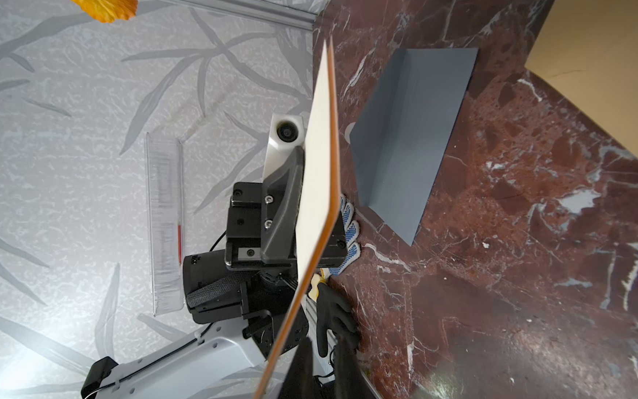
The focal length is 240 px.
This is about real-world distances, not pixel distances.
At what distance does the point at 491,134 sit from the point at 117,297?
0.783 m

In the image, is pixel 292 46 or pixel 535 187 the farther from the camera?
pixel 292 46

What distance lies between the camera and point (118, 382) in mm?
262

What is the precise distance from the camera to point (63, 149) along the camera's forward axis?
1.724ft

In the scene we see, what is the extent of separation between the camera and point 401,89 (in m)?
0.341

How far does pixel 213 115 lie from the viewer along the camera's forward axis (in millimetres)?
625

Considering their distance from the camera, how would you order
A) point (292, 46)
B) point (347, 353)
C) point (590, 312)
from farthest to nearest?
1. point (292, 46)
2. point (590, 312)
3. point (347, 353)

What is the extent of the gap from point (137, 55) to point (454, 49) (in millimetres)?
638

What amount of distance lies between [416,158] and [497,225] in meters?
0.124

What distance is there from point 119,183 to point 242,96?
0.344m

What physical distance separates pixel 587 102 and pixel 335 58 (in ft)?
1.474

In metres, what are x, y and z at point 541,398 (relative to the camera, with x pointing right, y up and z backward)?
(0.185, -0.155, -0.198)

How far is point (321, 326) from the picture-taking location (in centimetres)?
56.5

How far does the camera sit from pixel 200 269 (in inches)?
9.77

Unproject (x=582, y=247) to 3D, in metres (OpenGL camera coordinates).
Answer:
(0.190, -0.033, -0.174)

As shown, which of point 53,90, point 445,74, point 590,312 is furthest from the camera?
point 53,90

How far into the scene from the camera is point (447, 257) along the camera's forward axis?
0.280 metres

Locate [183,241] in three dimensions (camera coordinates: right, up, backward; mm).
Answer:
(-343, -100, -627)

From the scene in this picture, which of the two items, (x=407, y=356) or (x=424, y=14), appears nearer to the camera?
(x=424, y=14)

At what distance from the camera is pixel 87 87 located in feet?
1.742

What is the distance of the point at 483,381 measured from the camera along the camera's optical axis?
0.243 m

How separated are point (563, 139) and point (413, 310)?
0.795 ft

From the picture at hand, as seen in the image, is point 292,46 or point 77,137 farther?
point 292,46
